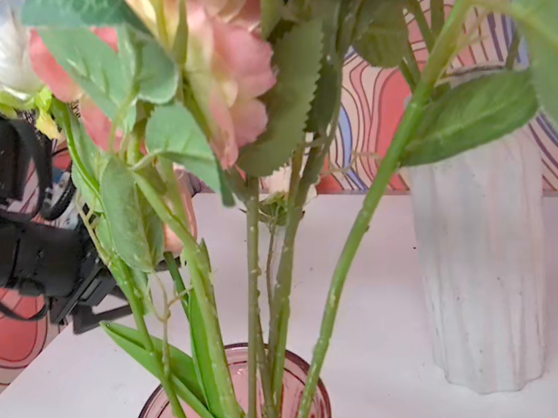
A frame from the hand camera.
**Determine whether the spot at pixel <28, 273> is located at a distance greater than 200 mm from the camera.
A. Yes
B. No**
A. Yes

**Tell me how far into the scene the spot at pixel <14, 267> sits, measured from the camera.
A. 339 mm
B. 487 mm**
A. 339 mm

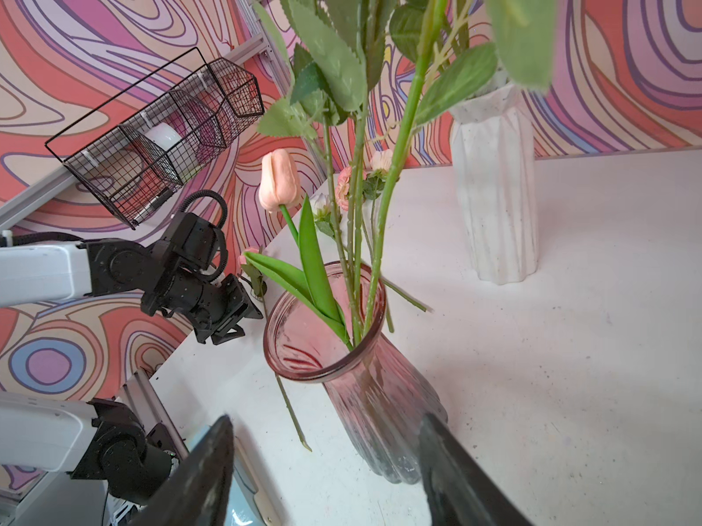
**Determine whether the spot at pixel <576, 439> is located at a distance greater than 500 mm from the camera.
A. Yes
B. No**
B. No

**Tell me how far into the scene the spot at pixel <582, 78> sits, measured from the camera.
A. 768 mm
B. 503 mm**
B. 503 mm

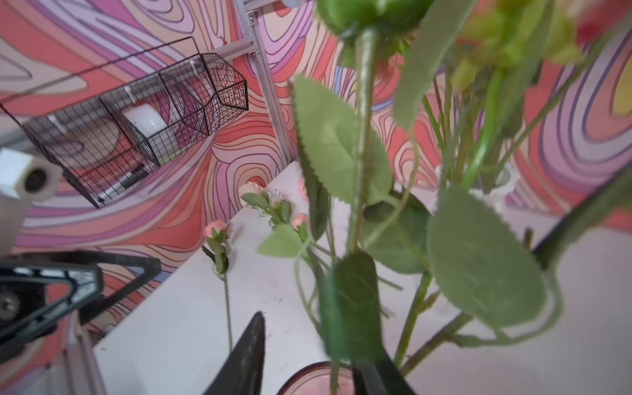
**Determine whether the spot at pixel <279, 335> is located at a distance greater than 300 mm from the camera.
A. Yes
B. No**
A. Yes

**Tell me how far into the scene the spot at pixel <80, 177> sits, measured from the camera.
A. 2355 mm
B. 1347 mm
C. 770 mm
D. 440 mm**
D. 440 mm

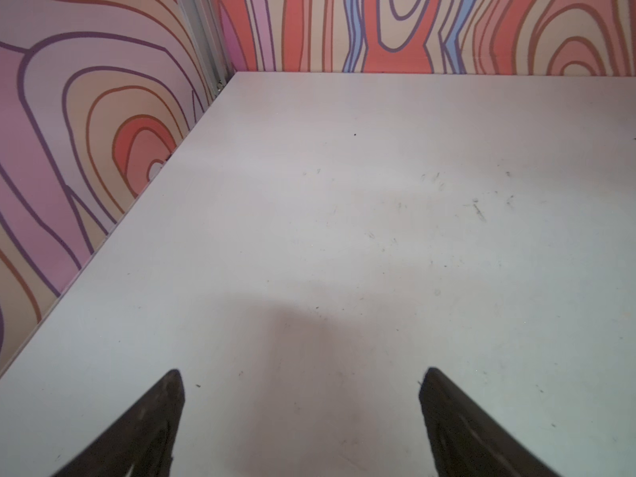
**Determine whether the spot at pixel <480, 130> is located at a distance greater than 100 mm from the camera.
A. Yes
B. No**
A. Yes

**Tell me how far into the scene the spot at pixel <220, 192> sits, measured from the camera.
A. 253 mm
B. 1136 mm
C. 688 mm
D. 417 mm**
A. 253 mm

